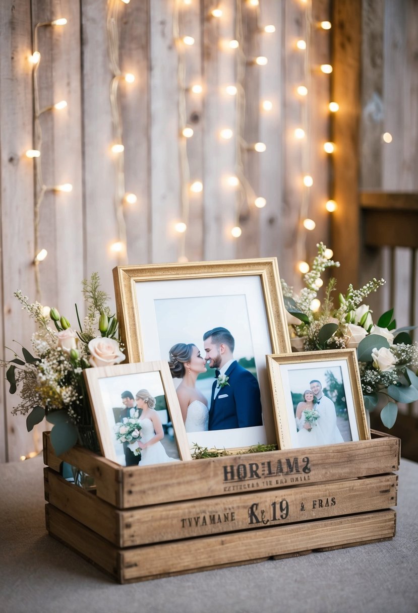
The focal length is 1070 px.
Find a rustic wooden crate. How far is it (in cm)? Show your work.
Pixel: (223, 505)
Edge pixels: (46, 520), (395, 493)
Span in pixels = sqrt((395 - 46)^2 + (520 - 493)^2) = 350 px
Physical span ≈ 53.8 cm
Depth = focal length * physical span / span in pixels = 1070 * 53.8 / 350 = 164.5 cm
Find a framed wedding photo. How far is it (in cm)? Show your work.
Pixel: (205, 355)
Edge pixels: (168, 263), (262, 443)
Span in pixels = sqrt((262 - 168)^2 + (443 - 263)^2) = 203 px
Physical span ≈ 33.5 cm
Depth = focal length * physical span / span in pixels = 1070 * 33.5 / 203 = 176.6 cm
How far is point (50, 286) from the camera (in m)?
2.296
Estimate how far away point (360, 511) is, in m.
1.722
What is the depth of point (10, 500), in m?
1.979
